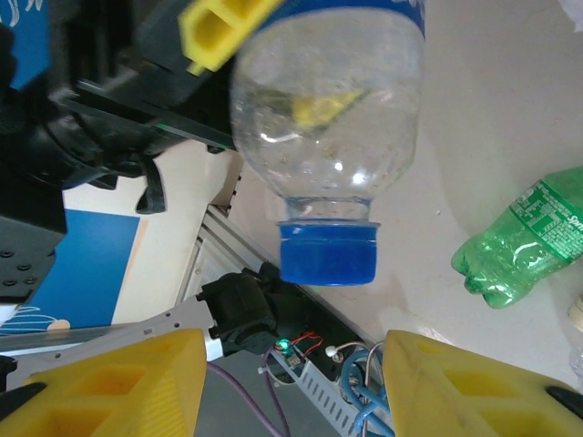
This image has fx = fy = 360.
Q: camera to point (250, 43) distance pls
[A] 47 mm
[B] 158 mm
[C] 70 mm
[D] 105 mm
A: D
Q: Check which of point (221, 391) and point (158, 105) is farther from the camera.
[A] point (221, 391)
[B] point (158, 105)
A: A
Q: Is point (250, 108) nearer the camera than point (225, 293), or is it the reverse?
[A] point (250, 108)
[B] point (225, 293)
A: A
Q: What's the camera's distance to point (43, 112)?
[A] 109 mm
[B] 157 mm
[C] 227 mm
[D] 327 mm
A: B
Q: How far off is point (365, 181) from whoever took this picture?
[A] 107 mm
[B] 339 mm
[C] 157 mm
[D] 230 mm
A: A
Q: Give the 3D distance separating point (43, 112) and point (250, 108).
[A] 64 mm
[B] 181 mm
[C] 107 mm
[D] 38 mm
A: C
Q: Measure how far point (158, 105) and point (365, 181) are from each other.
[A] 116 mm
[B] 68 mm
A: B
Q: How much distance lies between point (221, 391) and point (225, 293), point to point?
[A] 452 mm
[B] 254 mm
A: B
